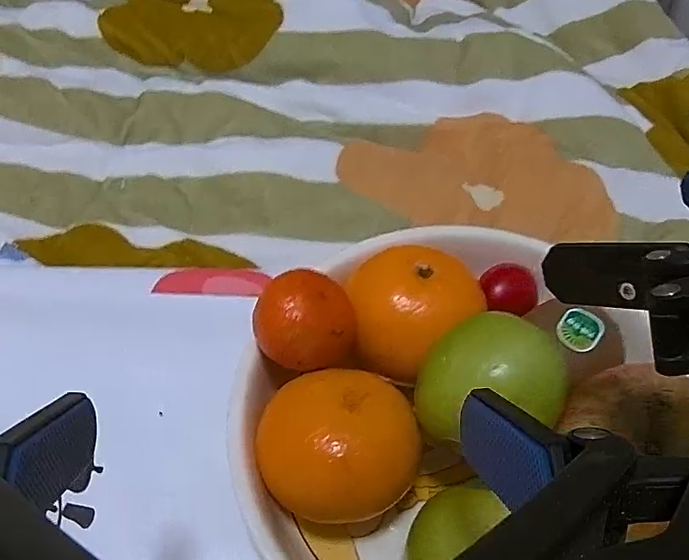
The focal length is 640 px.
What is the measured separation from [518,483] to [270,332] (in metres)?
0.128

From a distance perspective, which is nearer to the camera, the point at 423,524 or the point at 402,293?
the point at 423,524

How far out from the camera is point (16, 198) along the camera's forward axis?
23.35 inches

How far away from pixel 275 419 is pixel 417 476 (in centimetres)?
5.8

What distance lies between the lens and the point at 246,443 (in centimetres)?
21.9

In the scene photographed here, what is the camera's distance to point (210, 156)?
631 millimetres

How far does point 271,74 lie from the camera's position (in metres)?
0.718

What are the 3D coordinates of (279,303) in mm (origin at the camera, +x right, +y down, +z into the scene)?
(-23, 8, 227)

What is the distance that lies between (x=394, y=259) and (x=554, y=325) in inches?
2.81

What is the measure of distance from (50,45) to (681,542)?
853 millimetres

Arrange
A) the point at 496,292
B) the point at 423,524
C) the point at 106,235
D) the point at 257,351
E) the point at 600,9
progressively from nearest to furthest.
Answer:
the point at 423,524
the point at 257,351
the point at 496,292
the point at 106,235
the point at 600,9

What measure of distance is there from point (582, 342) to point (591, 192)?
423 mm

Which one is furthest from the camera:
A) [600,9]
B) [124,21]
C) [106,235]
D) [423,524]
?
[600,9]

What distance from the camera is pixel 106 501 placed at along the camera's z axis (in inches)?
9.05

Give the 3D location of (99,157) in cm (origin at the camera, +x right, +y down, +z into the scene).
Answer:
(-25.9, -12.9, 63.8)

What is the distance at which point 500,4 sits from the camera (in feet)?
2.999

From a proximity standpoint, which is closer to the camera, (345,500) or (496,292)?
(345,500)

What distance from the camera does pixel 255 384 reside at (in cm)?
23.5

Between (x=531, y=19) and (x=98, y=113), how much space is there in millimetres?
637

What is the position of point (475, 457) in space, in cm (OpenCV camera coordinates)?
(2.9, 3.9, 13.6)

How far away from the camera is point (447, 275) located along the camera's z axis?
0.820 ft

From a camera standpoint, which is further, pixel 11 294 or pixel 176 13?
pixel 176 13

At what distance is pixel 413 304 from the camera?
24.4 cm
